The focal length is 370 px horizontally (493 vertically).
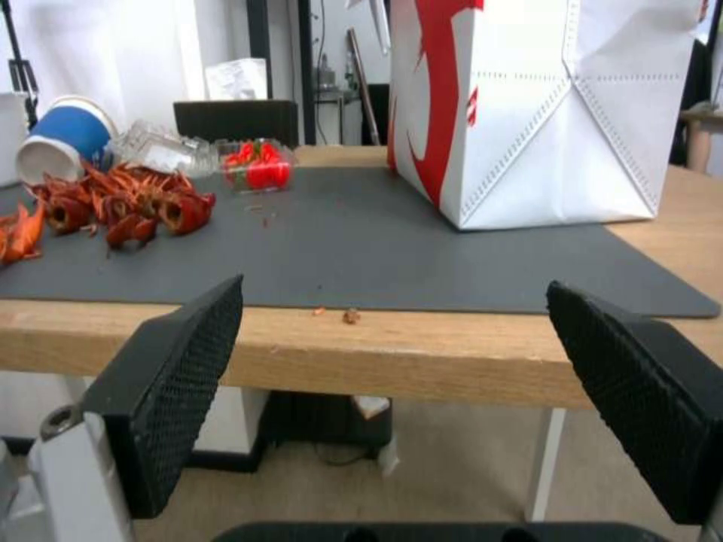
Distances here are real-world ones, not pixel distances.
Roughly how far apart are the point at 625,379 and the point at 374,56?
2889 mm

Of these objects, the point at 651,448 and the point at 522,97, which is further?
the point at 522,97

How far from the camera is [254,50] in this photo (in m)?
0.915

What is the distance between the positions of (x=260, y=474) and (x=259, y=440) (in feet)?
0.263

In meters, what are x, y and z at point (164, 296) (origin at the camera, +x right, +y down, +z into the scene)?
(-0.128, 0.011, 0.233)

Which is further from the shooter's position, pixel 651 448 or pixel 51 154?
pixel 51 154

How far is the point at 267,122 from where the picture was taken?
28.57 inches

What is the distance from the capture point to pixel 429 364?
0.590 feet

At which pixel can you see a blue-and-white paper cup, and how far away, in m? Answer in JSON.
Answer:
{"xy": [64, 144], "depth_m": 0.414}

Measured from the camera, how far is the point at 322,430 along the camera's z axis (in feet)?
3.987

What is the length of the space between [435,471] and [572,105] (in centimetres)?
103.1

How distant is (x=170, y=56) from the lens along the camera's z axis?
0.762 m

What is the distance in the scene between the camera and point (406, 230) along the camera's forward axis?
1.066 feet

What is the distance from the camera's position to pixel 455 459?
3.920 ft

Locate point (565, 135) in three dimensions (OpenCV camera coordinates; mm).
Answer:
(171, -89, 310)

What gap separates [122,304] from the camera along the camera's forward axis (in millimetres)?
230

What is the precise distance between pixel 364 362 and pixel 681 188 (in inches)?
18.75

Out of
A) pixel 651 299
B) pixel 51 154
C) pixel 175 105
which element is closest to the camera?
pixel 651 299
